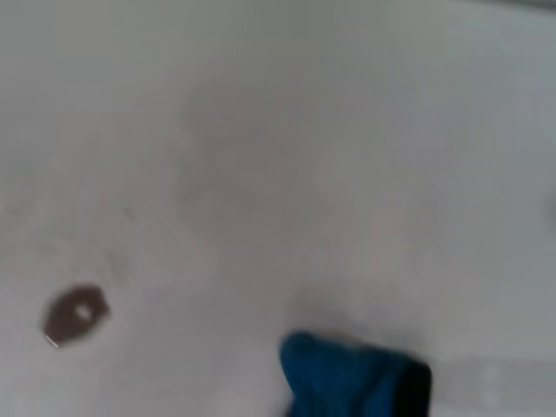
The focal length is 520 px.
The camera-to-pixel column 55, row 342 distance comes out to 365 millimeters.
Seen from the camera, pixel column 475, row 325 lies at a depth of 369 millimeters.
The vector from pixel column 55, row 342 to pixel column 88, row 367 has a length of 29 millimeters.
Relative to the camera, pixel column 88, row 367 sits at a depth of 362 millimeters.
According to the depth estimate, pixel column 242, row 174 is 372 millimeters from the camera.
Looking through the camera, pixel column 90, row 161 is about 384 millimeters away.
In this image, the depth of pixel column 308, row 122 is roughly 379 millimeters.
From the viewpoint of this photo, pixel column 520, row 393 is 362 millimeters away.
